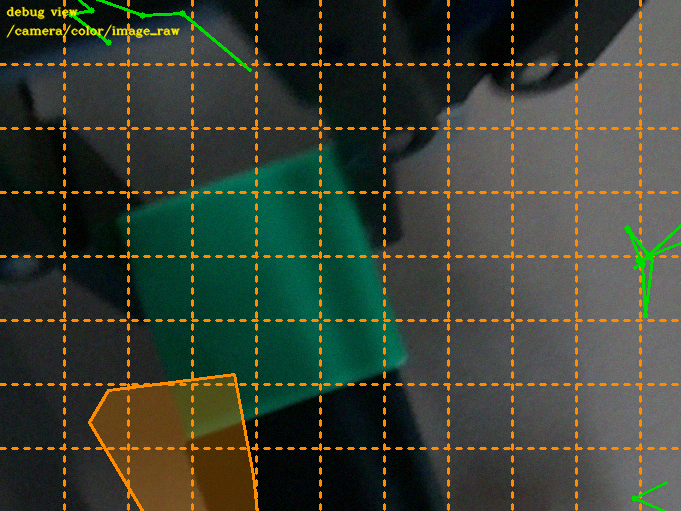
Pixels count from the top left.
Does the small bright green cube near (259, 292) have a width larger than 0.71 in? yes
